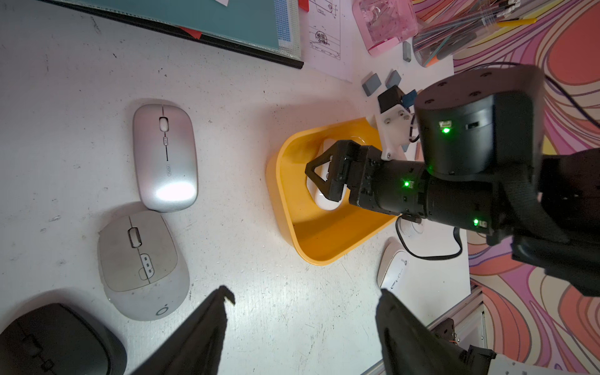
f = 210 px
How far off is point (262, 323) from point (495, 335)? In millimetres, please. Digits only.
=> 782
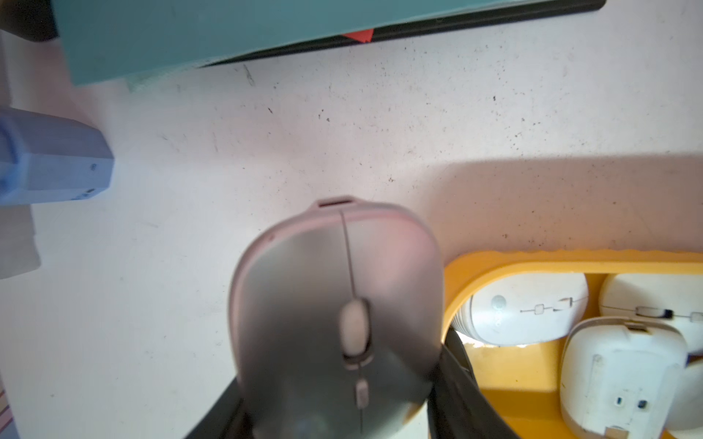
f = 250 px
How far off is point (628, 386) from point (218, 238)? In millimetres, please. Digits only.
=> 309
